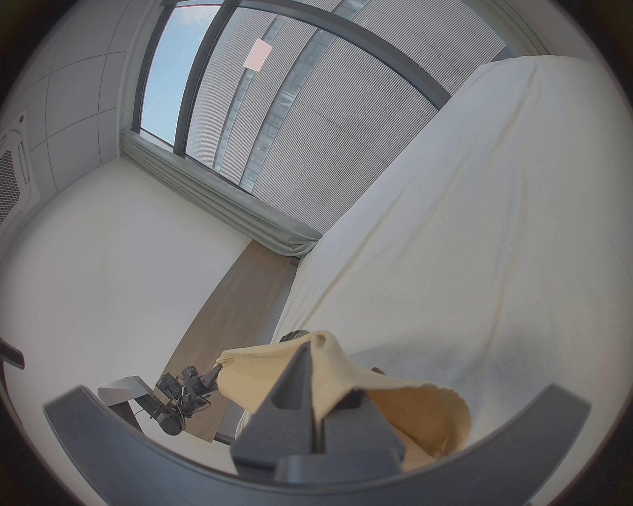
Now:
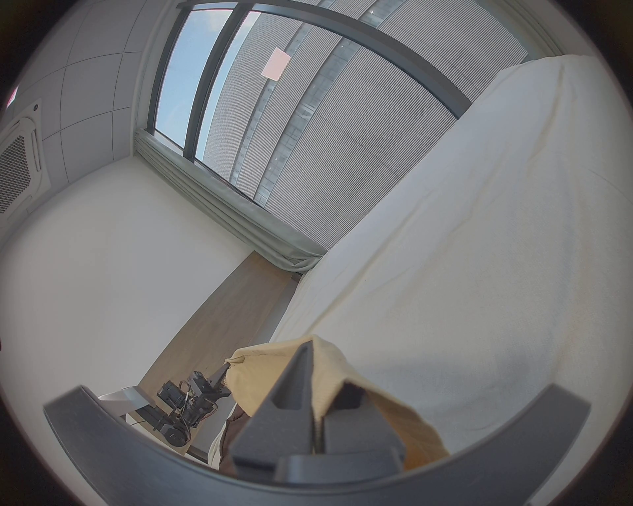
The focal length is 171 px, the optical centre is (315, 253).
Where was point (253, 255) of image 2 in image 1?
[252, 243]
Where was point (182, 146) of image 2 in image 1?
[171, 143]
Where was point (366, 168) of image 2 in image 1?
[355, 156]
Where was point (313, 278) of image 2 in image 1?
[312, 261]
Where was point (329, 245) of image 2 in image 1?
[324, 229]
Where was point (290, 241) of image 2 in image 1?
[287, 228]
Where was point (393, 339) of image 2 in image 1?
[395, 286]
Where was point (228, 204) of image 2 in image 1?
[225, 197]
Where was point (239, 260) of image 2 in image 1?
[240, 249]
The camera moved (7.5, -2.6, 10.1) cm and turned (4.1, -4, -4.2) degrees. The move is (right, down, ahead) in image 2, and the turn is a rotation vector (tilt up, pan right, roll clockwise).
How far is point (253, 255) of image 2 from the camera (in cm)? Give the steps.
In image 1: (252, 243)
Lens distortion: small
With the camera's turn undone = (252, 243) rotated by (-4.1, 4, 4.2) degrees = (266, 251)
Disparity in x = 266 − 253 = 13 px
Pixels from centre = 266 − 315 = -49 px
Depth = (focal length × move right − pixels from centre × move ahead) ÷ disparity = (171 × 7.5 − (-49) × 10.1) ÷ 13 = (1282.5 − (-494.9)) ÷ 13 = 1777.4 ÷ 13 = 136.7 cm
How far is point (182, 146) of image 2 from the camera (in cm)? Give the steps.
In image 1: (171, 143)
Lens distortion: too large to triangulate
Depth by eye ≈ 126.2 cm
